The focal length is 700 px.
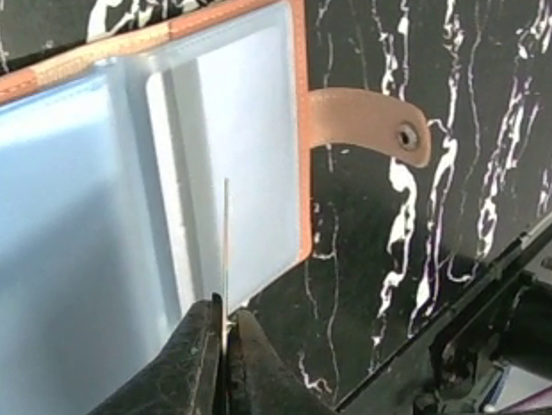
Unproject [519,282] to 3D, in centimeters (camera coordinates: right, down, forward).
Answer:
(16.6, 5.2, 48.6)

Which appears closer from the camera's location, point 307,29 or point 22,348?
point 22,348

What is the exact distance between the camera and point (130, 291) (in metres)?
0.196

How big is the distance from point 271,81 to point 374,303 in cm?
15.9

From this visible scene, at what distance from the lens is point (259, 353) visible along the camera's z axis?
0.380 ft

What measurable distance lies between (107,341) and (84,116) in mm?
66

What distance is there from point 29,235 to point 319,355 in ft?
0.593

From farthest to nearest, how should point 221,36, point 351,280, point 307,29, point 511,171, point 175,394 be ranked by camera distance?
point 511,171 > point 351,280 > point 307,29 > point 221,36 > point 175,394

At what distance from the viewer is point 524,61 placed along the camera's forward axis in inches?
15.91

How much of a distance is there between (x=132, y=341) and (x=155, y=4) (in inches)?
3.75

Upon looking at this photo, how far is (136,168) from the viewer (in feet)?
0.598

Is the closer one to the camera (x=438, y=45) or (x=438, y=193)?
(x=438, y=45)

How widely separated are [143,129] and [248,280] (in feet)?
0.251

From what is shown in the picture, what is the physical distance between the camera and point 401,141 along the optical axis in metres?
0.236

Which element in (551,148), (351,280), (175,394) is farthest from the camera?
(551,148)

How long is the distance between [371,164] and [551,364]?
0.242 meters

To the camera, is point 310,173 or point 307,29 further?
point 310,173

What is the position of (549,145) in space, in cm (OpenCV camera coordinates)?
(18.2, -4.1, 48.0)

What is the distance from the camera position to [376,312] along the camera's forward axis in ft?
1.138

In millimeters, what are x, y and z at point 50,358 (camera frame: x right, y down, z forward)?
(-59, 40, 179)

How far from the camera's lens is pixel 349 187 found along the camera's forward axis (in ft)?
0.959

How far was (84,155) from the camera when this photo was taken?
0.167 meters

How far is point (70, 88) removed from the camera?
161 mm
